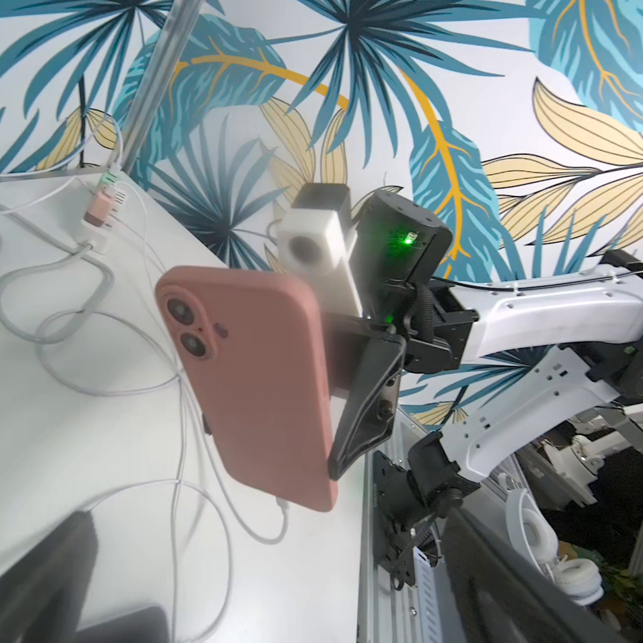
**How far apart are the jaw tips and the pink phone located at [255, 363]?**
7.3cm in a straight line.

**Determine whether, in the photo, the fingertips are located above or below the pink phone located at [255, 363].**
In the photo, the fingertips are below the pink phone located at [255, 363].

